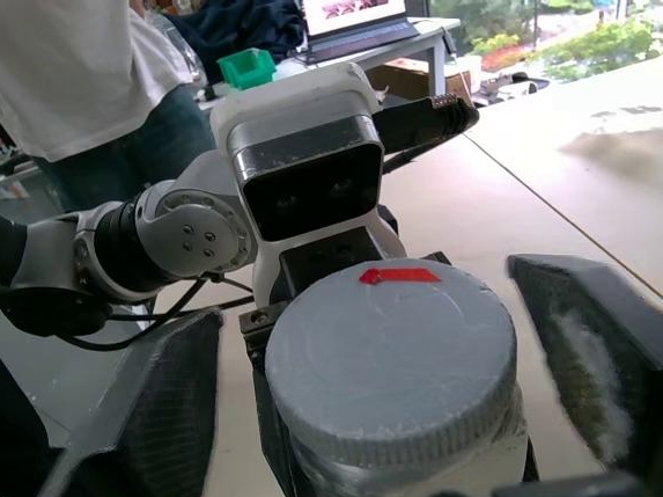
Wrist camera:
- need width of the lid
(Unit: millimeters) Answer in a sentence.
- The physical width of the lid comes out to 45 millimetres.
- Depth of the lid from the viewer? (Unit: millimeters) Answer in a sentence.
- The lid lies at roughly 82 millimetres from the camera.
